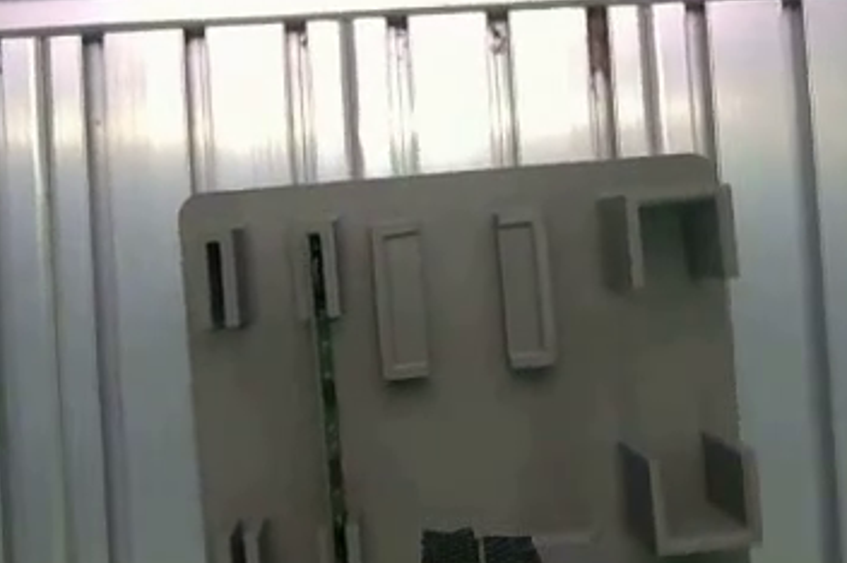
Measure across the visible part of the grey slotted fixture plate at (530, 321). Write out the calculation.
Real size ≈ 20.5 cm
Edges: (198, 423), (733, 380)
Size in pixels = √((733 − 198)² + (423 − 380)²) = 537 px
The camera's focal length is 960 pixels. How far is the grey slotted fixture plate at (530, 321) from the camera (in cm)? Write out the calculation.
Distance = focal length × real size / size in pixels = 960 × 20.5 / 537 = 36.6 cm
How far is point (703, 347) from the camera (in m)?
0.368
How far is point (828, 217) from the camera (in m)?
0.379
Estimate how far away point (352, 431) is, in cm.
36.1
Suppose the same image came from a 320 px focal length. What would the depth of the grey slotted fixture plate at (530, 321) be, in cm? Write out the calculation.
Distance = focal length × real size / size in pixels = 320 × 20.5 / 537 = 12.2 cm
